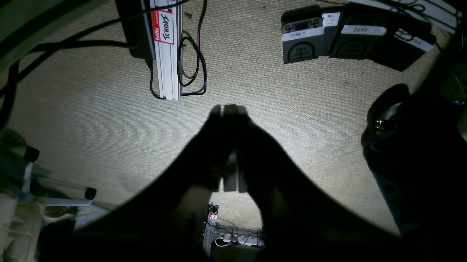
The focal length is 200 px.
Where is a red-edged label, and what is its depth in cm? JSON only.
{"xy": [162, 16], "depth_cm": 45.8}
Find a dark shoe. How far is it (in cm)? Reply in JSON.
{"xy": [389, 106], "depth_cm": 60.3}
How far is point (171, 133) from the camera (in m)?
0.851
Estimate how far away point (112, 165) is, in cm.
107.2
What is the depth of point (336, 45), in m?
0.498
